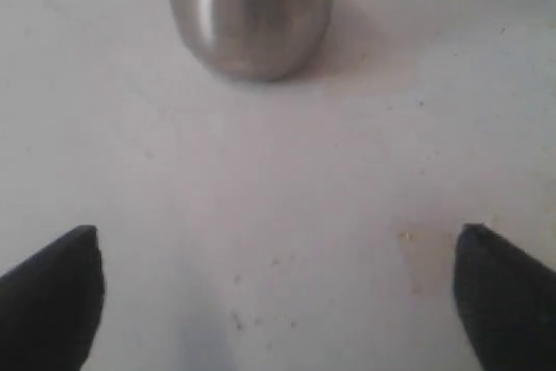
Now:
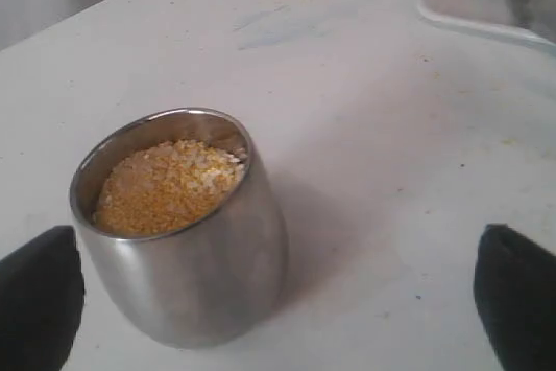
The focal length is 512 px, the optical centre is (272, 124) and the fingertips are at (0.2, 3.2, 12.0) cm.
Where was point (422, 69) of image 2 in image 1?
out of view
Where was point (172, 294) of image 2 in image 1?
[226, 12]
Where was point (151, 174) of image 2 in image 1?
out of view
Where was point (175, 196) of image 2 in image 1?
out of view
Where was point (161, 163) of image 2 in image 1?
out of view
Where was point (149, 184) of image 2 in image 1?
out of view
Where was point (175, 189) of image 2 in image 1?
out of view
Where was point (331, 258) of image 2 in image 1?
[358, 61]
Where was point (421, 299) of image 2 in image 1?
[423, 106]
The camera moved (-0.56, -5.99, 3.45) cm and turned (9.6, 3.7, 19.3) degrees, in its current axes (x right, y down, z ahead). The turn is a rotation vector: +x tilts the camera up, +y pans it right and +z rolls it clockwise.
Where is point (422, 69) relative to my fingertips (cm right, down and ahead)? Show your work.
Same point in image 1: out of view, so can't triangulate
Depth: about 33.5 cm
Right of the camera = (x - centre x) * depth / focal length = (422 - 272) * 33.5 / 512 = 9.8 cm
Down from the camera = (y - centre y) * depth / focal length = (69 - 124) * 33.5 / 512 = -3.6 cm
Offset = (right, down, depth) - fingertips = (9.8, -3.6, 33.5) - (0.2, 3.2, 12.0) = (9.6, -6.8, 21.5) cm
Between the fingers? no
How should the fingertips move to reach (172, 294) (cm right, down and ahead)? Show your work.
Same point in image 1: (226, 12)
Lens distortion: small
Without the rotation = (226, 12) rotated by (-9.6, -3.7, -19.3) degrees = (174, 124)
Shift in y = 124 - 294 = -170 px
Pixels from centre = 124 - 124 = 0 px
Depth = (focal length * move down - pixels from centre * move ahead) / shift = (512 * (-5.99) - 0 * 3.45) / (-170) = (-3066.88 - 0) / (-170) = -3066.88 / (-170) = 18.0 cm
Right of the camera = (x - centre x) * depth / focal length = (172 - 272) * 18.0 / 512 = -3.5 cm
Down from the camera = (y - centre y) * depth / focal length = (294 - 124) * 18.0 / 512 = 6.0 cm
Offset = (right, down, depth) - fingertips = (-3.5, 6.0, 18.0) - (0.2, 3.2, 12.0) = (-3.7, 2.8, 6.0) cm
Between the fingers? no
